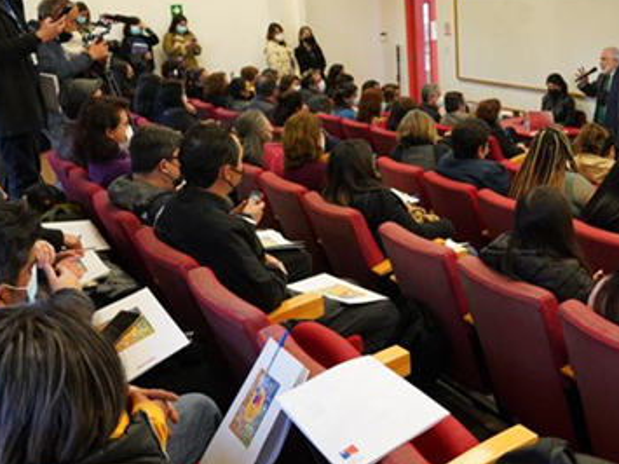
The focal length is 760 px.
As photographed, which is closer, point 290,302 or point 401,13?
point 290,302

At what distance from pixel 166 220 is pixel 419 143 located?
262cm

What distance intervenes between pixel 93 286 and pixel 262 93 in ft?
16.4

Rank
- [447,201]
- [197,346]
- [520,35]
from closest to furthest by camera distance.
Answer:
[197,346], [447,201], [520,35]

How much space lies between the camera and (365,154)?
145 inches

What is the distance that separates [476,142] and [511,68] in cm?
623

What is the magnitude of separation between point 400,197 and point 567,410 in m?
1.56

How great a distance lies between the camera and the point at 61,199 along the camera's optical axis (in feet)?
13.2

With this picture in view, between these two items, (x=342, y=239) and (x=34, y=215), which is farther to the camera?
(x=342, y=239)

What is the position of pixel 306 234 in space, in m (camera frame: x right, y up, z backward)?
(-0.01, -0.02, -4.11)

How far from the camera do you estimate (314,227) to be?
12.5 ft

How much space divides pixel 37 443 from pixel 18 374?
104 millimetres

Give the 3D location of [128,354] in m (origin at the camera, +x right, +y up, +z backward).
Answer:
(-0.49, -0.34, -2.18)

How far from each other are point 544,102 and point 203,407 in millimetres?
7228

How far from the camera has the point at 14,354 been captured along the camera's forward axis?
1159 mm

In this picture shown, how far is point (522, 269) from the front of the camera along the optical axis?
2.54 meters

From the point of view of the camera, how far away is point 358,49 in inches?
484

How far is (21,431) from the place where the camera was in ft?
3.67

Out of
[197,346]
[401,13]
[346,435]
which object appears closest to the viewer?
[346,435]

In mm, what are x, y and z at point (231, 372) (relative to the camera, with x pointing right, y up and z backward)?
(-263, -484, -2656)

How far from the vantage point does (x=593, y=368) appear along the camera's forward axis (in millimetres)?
2066

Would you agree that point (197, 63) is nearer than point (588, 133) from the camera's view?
No

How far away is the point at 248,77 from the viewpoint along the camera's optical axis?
798 cm
